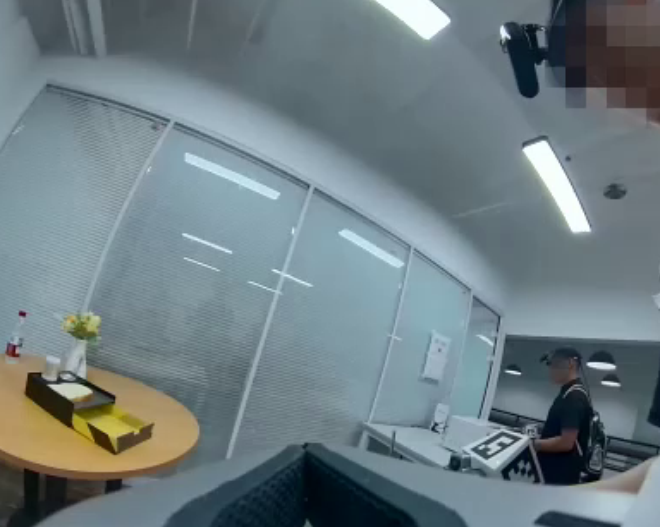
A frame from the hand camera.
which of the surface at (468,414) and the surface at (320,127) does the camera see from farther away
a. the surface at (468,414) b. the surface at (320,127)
a. the surface at (468,414)
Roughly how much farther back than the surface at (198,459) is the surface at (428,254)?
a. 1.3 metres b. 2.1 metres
a. 1.3 metres
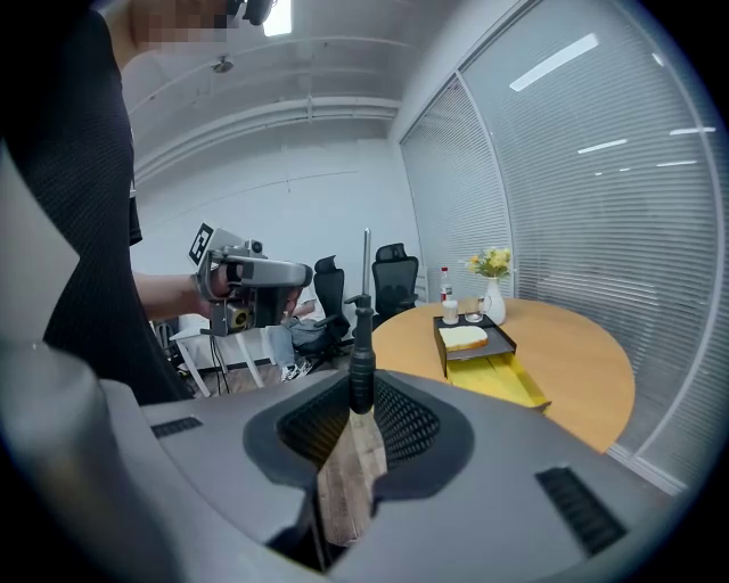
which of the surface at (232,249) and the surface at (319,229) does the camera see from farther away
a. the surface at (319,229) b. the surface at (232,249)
a. the surface at (319,229)
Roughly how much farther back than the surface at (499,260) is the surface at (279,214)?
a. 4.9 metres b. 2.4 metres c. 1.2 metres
c. 1.2 metres
